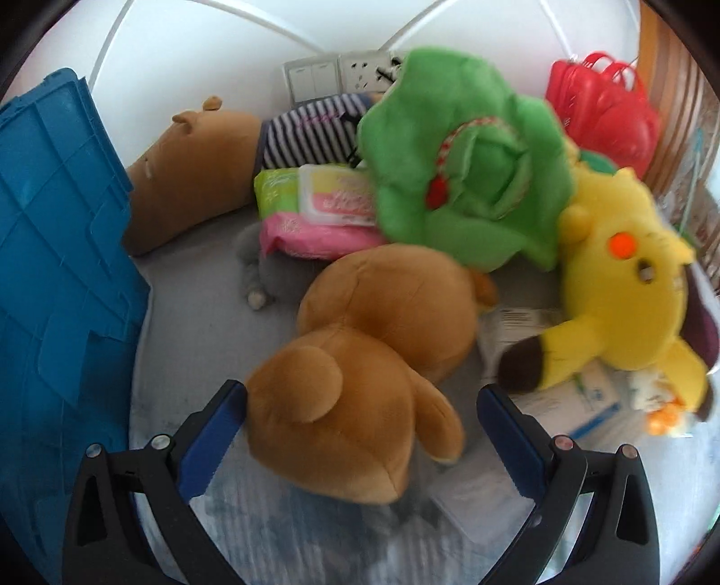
1. Which one's further back, the surface at (322, 356) or the surface at (359, 99)?
The surface at (359, 99)
2. If I'm looking through this camera, how far away is the surface at (429, 115), in centimetres?
About 16.8 centimeters
3. How far is the surface at (294, 95) from where the picture was taken, in centimetres?
About 33.2 centimeters
4. Compute the depth difference, the surface at (151, 323) minus the surface at (542, 101). Report lengths in centimetres.
About 10.3 centimeters
5. Next, the distance between the surface at (429, 115) and the surface at (322, 356). Report lengths in centimetres.
About 18.7 centimeters
